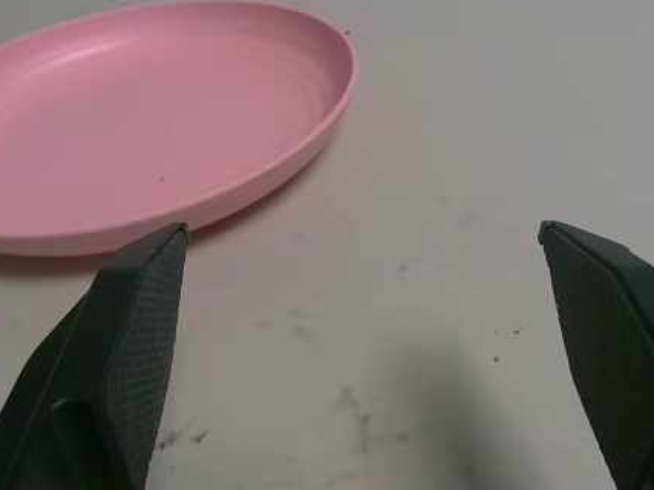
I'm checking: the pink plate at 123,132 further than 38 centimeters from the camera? nope
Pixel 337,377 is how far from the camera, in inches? approximately 6.2 inches
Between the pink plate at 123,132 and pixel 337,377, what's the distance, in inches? approximately 5.7 inches
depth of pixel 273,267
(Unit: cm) approximately 19.0 centimeters
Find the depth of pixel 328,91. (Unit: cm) approximately 24.6 centimeters
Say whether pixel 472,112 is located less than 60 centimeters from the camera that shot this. yep
